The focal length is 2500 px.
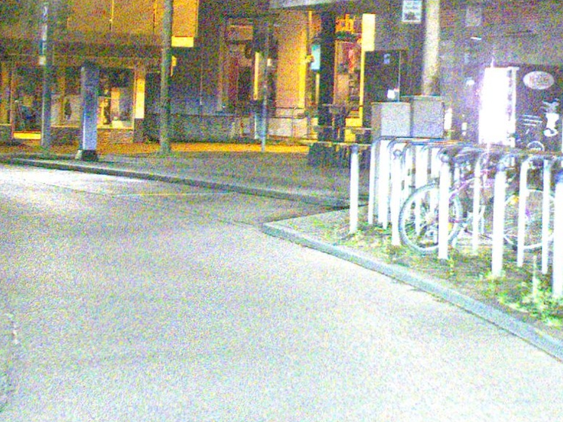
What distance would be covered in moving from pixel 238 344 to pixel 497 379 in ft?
7.71

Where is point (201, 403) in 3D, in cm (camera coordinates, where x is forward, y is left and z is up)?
(1270, 40, -96)

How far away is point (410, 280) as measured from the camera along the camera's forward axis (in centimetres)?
2063

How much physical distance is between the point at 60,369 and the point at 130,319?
2.98m

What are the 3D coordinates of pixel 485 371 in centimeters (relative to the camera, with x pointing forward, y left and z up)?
(1430, -117, -91)

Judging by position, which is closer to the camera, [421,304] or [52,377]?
[52,377]

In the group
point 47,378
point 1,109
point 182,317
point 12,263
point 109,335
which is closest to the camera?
point 47,378

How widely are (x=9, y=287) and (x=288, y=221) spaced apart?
31.1 feet

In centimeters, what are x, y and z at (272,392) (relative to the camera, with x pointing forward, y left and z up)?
(1318, 5, -94)

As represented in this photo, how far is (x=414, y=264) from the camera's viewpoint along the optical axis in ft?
70.2

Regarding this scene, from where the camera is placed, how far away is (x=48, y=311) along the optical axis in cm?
1772

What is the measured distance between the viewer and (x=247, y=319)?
56.4 ft

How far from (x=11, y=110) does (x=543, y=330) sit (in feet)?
189

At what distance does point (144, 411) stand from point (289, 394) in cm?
100

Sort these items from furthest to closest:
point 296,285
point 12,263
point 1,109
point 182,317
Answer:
point 1,109
point 12,263
point 296,285
point 182,317

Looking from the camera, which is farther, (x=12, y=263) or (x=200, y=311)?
(x=12, y=263)

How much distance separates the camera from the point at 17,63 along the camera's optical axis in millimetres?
76908

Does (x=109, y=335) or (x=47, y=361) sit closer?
(x=47, y=361)

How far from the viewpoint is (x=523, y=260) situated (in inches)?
856

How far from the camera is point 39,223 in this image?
28.6 m

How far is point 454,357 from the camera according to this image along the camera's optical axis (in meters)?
14.9

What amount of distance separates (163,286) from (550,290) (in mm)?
3394

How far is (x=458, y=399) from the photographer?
12933 mm
